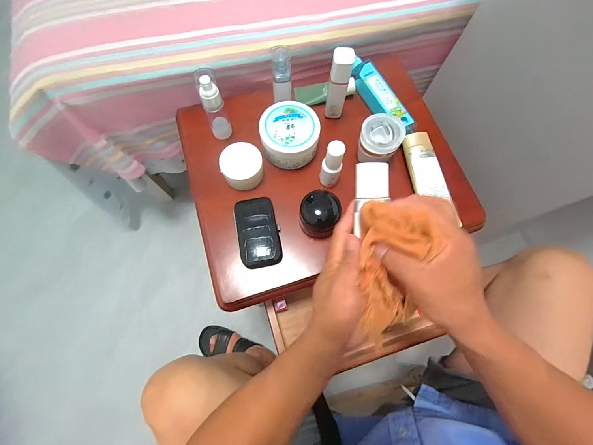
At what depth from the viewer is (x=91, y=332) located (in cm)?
82.9

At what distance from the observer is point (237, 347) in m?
0.778

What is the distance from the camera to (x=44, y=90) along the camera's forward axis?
18.37 inches

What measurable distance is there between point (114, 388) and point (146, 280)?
308 mm

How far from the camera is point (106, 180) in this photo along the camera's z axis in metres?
0.756

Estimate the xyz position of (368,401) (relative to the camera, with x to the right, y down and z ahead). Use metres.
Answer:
(0.195, 0.486, 0.741)

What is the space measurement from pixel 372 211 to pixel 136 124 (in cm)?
54.0

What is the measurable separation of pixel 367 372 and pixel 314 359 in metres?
0.586

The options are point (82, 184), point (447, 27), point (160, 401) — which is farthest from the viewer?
point (82, 184)

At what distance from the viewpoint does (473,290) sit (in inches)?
9.88

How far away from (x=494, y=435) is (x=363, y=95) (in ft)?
1.767

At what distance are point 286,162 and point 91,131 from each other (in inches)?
16.36

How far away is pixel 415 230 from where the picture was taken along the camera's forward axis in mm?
264

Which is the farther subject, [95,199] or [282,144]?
[95,199]

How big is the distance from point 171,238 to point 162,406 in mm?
696

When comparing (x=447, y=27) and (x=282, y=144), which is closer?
(x=282, y=144)

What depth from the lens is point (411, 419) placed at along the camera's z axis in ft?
1.070

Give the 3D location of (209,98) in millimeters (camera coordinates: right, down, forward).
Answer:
(-126, -180, 395)

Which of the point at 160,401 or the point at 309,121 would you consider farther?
the point at 309,121

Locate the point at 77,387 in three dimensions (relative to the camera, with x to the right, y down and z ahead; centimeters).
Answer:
(-63.0, 47.4, 78.4)

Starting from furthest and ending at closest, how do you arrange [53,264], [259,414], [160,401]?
[53,264] > [160,401] > [259,414]

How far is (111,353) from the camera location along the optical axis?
806 millimetres

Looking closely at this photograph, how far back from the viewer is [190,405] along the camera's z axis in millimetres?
351
